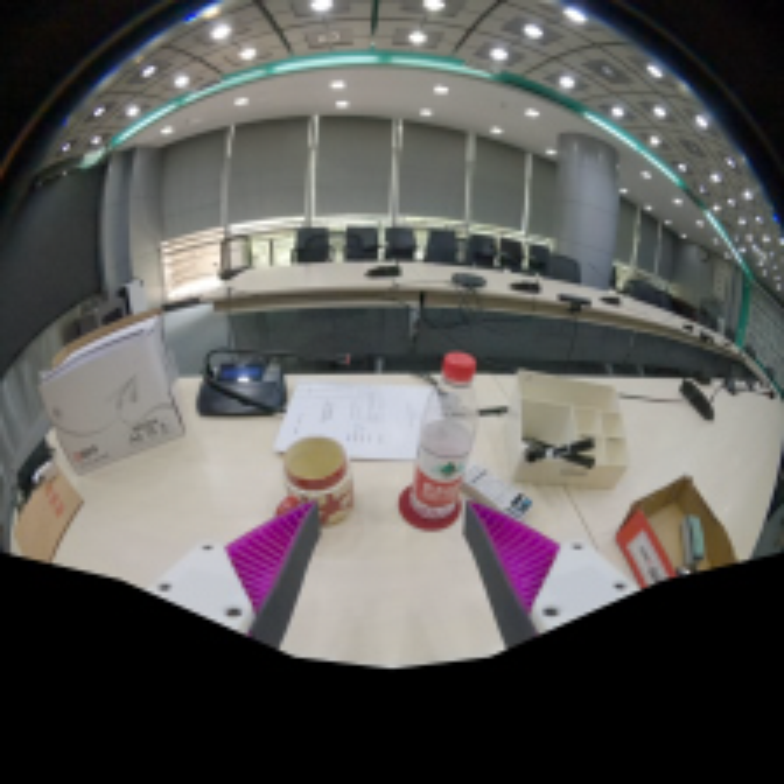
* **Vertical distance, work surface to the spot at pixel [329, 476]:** 9 cm.
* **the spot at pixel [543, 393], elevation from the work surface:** 9 cm.
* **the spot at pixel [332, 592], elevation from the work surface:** 0 cm.
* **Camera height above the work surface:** 36 cm.
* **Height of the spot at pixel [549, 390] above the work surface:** 9 cm.
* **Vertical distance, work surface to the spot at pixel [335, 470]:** 9 cm.
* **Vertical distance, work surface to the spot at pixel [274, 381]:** 4 cm.
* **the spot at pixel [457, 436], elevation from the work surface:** 16 cm.
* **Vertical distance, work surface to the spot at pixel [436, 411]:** 18 cm.
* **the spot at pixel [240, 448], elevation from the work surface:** 0 cm.
